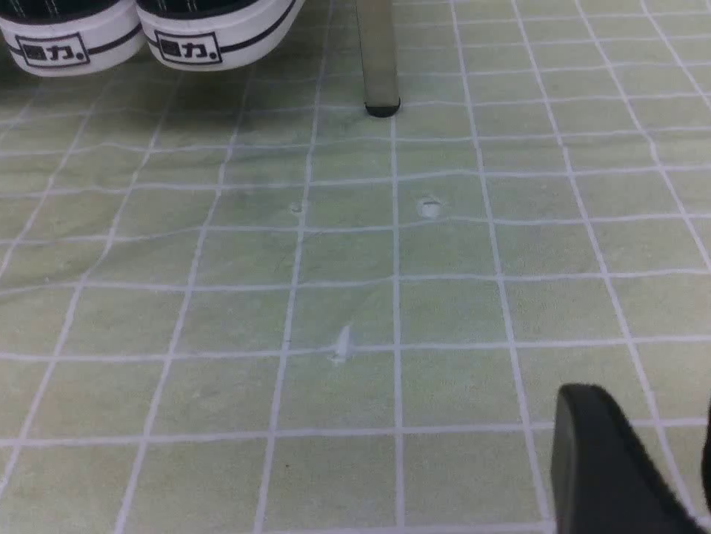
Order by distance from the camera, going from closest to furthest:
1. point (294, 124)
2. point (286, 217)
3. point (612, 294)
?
point (612, 294), point (286, 217), point (294, 124)

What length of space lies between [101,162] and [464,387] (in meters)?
0.258

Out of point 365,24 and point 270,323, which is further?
point 365,24

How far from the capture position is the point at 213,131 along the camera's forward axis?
0.418 meters

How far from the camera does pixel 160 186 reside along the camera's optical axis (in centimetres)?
38.0

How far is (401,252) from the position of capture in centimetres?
32.7

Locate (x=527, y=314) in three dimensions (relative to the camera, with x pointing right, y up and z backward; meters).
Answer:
(0.076, -0.021, -0.292)

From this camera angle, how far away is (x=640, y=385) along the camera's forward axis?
26.2 centimetres

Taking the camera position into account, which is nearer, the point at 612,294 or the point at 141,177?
the point at 612,294

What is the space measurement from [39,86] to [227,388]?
12.20 inches

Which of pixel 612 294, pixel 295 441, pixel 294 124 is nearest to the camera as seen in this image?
pixel 295 441

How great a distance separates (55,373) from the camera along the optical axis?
0.944 ft

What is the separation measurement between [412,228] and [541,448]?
0.133 m

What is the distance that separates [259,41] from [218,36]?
21 millimetres

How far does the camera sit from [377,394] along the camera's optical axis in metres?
0.269

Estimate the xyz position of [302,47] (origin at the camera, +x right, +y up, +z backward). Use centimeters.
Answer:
(-3.8, 15.9, -49.0)

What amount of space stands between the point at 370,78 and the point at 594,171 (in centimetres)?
14.0

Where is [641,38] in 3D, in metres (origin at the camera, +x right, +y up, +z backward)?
(0.199, 0.159, -0.465)

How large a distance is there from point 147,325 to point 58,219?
4.00 inches

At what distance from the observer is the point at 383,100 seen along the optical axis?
410mm

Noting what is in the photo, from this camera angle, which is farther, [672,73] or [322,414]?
[672,73]

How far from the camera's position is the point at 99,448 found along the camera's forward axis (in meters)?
0.260

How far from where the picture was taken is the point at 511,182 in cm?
36.1
